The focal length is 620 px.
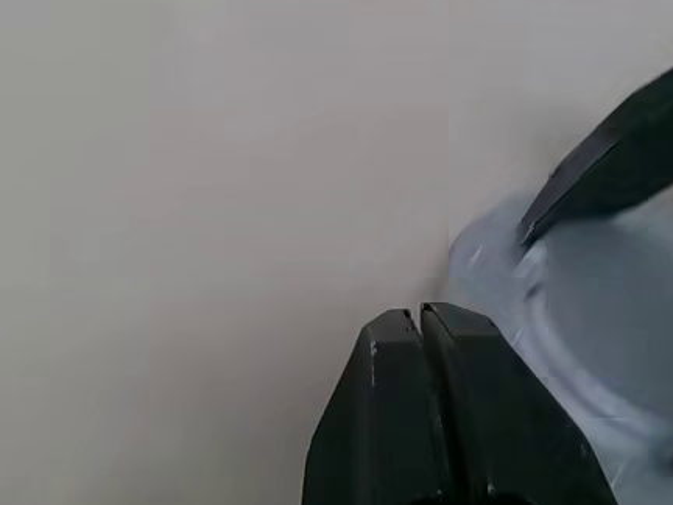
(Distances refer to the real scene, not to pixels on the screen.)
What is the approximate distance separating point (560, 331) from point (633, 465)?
32mm

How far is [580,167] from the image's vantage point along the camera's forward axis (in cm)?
15.3

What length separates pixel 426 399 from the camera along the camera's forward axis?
0.07 meters

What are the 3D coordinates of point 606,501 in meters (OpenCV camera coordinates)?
(0.027, 0.025, 0.060)

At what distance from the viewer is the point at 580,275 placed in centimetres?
15.1

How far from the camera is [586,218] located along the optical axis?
16.1 centimetres

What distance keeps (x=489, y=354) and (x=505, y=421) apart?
11mm

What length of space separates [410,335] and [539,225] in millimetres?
88

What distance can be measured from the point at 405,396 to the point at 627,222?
0.12 meters

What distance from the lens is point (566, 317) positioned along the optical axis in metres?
0.14

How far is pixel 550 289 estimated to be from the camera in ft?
0.48

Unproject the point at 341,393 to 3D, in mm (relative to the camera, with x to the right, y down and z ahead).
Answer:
(1, 18, 76)

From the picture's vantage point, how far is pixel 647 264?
0.16m

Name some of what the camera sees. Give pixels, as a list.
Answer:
- disc (645,346)

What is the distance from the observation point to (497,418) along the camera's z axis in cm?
6.7

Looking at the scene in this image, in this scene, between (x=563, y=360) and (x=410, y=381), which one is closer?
(x=410, y=381)
